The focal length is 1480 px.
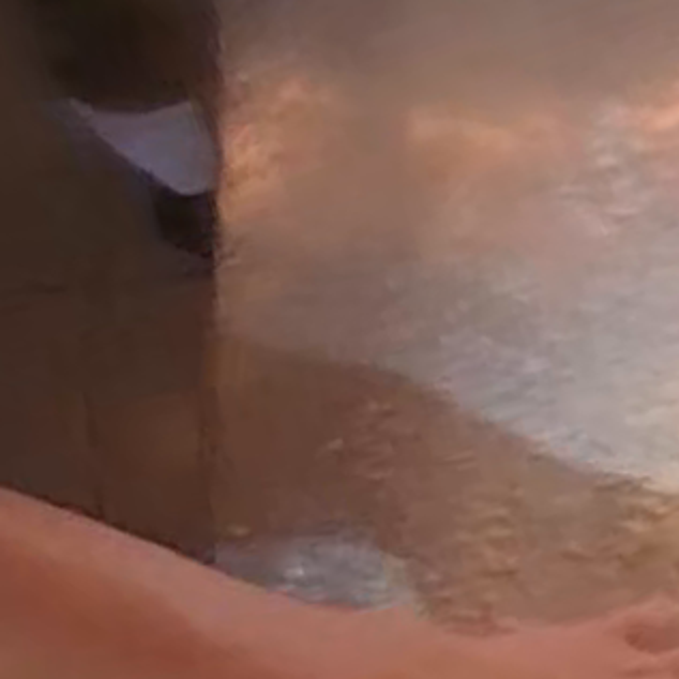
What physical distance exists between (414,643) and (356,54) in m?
0.286

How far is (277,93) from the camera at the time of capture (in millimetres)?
601

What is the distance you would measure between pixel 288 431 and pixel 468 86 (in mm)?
163

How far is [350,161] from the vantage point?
0.591m

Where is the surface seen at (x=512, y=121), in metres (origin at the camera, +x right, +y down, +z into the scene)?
(0.070, -0.088, 0.592)

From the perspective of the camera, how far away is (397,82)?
60.3 cm

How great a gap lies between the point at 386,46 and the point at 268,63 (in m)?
0.049

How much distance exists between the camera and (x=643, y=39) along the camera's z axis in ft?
1.992

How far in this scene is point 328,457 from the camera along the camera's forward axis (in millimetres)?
545

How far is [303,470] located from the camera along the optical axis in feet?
1.783

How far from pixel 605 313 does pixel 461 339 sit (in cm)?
5.6

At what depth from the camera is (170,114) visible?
3.994 feet

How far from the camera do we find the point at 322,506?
0.538 m

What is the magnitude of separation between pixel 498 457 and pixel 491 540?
0.031 m

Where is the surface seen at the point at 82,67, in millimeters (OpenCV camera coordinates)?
(-205, -218, 1191)

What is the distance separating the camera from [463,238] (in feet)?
1.894

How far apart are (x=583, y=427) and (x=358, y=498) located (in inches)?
3.41

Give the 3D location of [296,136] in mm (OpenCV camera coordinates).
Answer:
(-17, -82, 598)
